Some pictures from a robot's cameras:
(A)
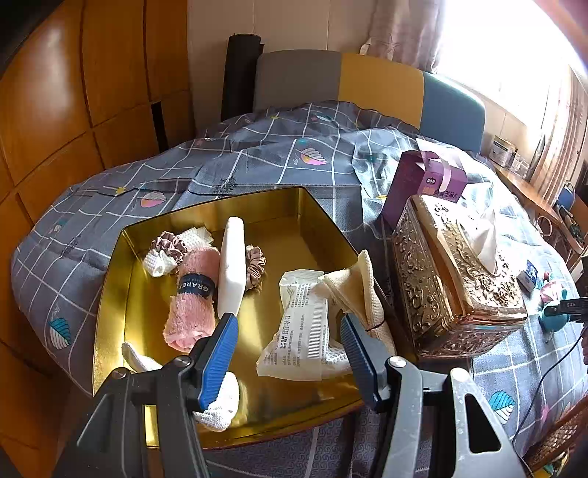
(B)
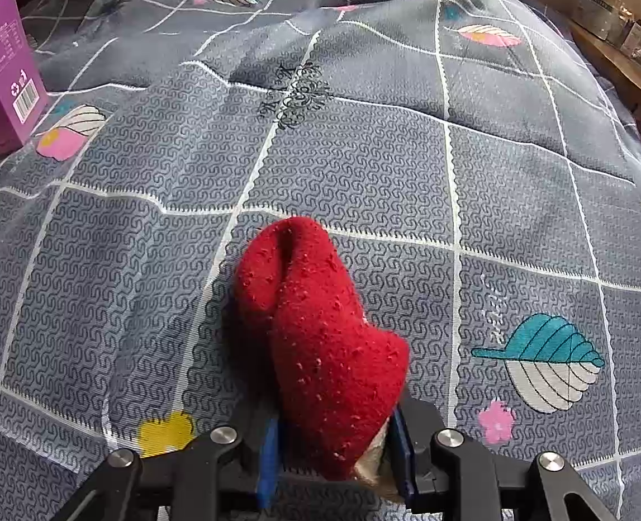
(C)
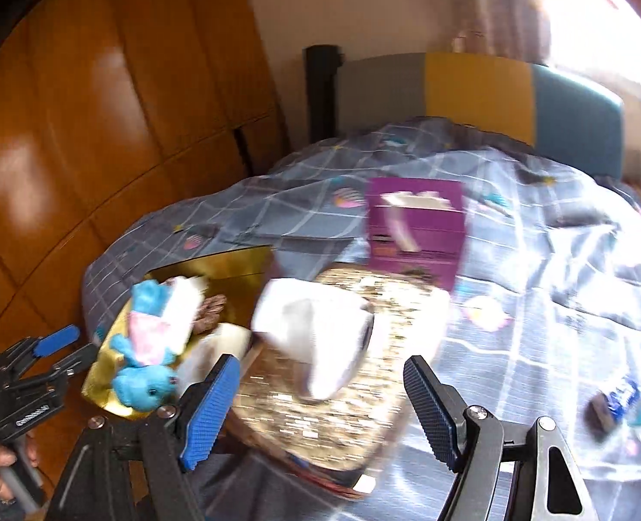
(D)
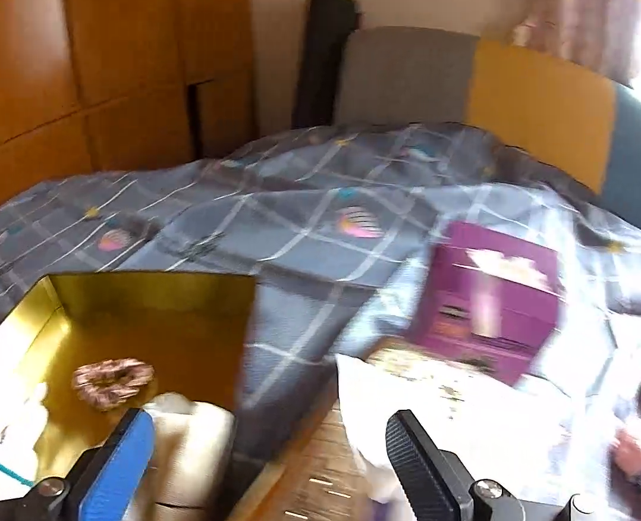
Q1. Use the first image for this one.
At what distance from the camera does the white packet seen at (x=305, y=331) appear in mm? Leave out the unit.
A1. 176

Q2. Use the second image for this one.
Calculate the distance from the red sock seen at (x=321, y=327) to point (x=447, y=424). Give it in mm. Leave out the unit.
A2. 68

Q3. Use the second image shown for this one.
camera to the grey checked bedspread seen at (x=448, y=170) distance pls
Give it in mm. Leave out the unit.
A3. 184

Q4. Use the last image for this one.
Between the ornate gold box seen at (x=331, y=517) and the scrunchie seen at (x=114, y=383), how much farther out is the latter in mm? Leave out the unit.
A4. 152

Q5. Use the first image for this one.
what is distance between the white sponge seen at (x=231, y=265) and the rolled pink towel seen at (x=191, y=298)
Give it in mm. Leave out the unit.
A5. 56

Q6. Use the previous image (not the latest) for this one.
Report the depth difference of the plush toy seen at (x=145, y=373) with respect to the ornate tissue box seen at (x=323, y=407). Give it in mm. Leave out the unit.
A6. 81

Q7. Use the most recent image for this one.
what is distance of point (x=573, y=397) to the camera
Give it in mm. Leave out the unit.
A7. 293

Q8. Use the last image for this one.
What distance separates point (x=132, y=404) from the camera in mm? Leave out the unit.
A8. 266

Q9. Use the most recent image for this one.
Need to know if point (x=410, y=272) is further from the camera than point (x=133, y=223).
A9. No.

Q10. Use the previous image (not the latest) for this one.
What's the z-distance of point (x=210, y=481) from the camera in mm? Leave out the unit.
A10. 175

